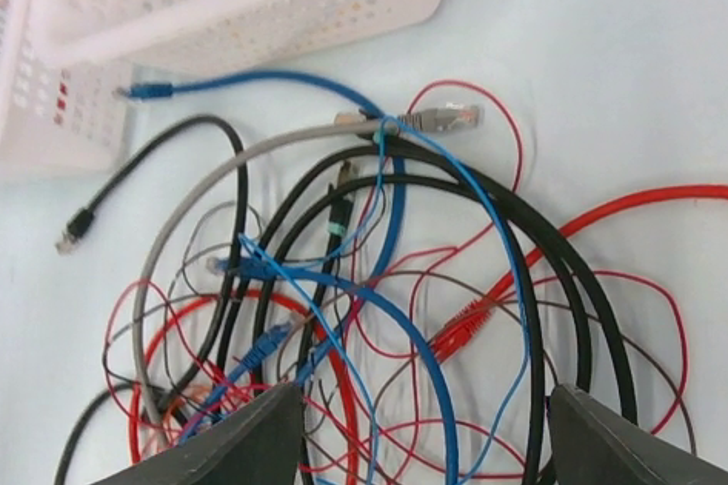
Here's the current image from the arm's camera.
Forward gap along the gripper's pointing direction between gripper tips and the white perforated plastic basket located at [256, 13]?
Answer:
Approximately 228 mm.
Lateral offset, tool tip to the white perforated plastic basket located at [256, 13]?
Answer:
Something like 84 mm to the left.
